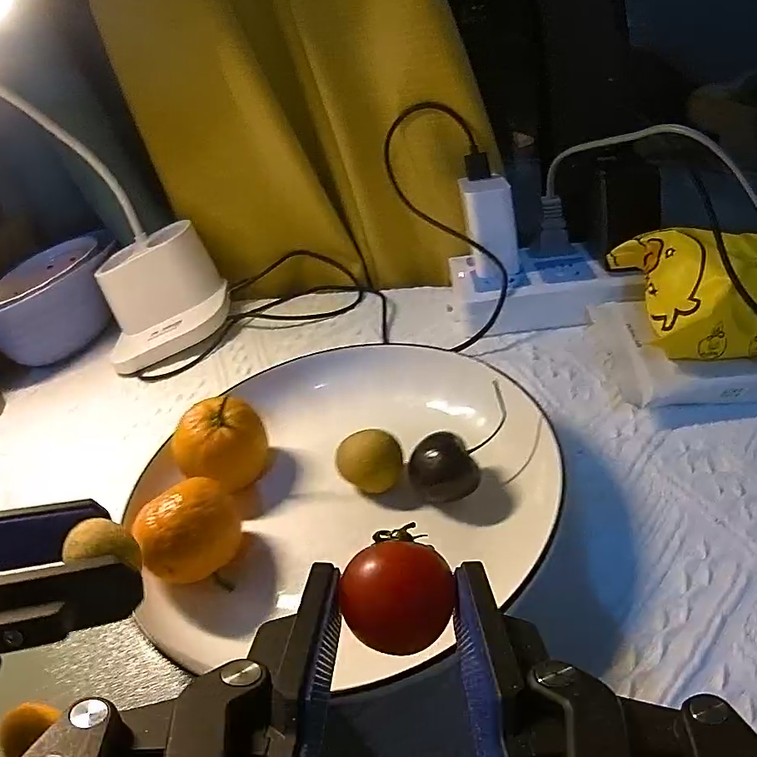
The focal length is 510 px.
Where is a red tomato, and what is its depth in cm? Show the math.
Pixel: (395, 595)
Edges: (356, 554), (439, 636)
Span in the image = √((439 − 356)² + (636 − 554)²) = 117 px
Real span ≈ 2.6 cm
Depth = focal length × real span ÷ span in the image = 510 × 2.6 ÷ 117 = 11.3 cm
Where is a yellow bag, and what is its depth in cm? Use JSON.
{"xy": [700, 320], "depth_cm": 19.6}
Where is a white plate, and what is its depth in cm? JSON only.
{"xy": [302, 515], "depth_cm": 20.9}
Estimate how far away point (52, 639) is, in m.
0.094
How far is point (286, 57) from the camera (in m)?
0.256
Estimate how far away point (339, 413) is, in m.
0.249
